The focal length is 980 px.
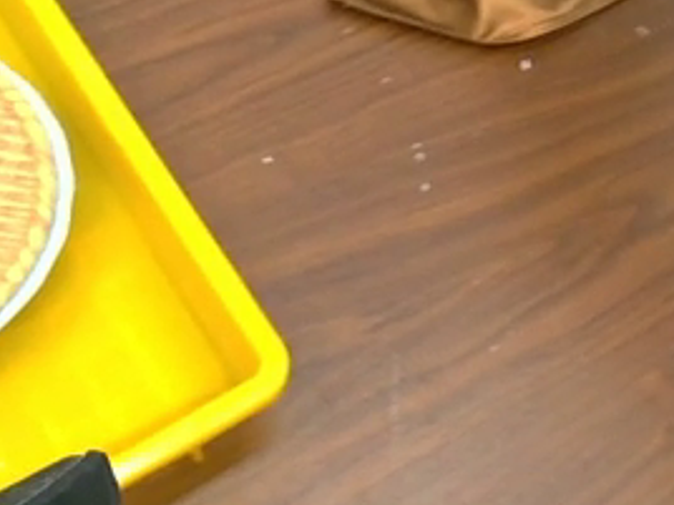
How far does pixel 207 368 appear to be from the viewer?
18.77 inches

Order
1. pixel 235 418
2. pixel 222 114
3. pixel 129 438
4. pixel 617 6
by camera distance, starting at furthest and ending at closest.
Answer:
1. pixel 617 6
2. pixel 222 114
3. pixel 129 438
4. pixel 235 418

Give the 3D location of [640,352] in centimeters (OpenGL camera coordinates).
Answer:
(16.2, -5.3, -50.7)

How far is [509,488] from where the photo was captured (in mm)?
468

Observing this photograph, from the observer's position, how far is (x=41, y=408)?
0.462 meters

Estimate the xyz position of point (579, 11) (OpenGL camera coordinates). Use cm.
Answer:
(14.8, 14.7, -59.5)

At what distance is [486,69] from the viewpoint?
22.72 inches

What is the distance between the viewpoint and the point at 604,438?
1.588 feet

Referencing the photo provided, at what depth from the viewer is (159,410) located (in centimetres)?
46.6

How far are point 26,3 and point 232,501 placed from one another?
254mm

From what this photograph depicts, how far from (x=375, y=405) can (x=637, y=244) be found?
0.178 meters

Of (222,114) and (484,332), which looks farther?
(222,114)

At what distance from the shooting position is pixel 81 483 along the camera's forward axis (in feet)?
0.453

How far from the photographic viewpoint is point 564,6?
1.929 feet

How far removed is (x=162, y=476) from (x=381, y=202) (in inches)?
7.18

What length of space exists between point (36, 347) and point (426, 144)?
23.0 cm

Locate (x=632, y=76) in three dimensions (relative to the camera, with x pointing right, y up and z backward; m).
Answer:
(0.180, 0.107, -0.588)

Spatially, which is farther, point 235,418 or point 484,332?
point 484,332

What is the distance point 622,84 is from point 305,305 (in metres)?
0.243

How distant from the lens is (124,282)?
0.492 m

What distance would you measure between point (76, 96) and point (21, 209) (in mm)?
63

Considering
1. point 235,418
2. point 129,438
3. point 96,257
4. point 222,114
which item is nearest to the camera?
point 235,418

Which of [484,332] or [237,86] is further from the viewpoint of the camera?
[237,86]
